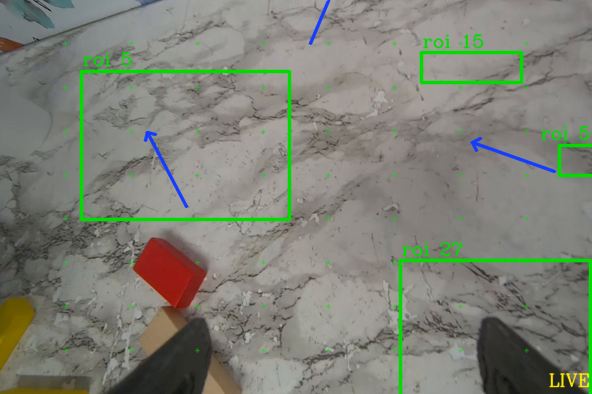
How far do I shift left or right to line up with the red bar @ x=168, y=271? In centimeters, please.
14.0 cm left
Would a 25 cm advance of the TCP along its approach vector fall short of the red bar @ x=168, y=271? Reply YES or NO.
NO
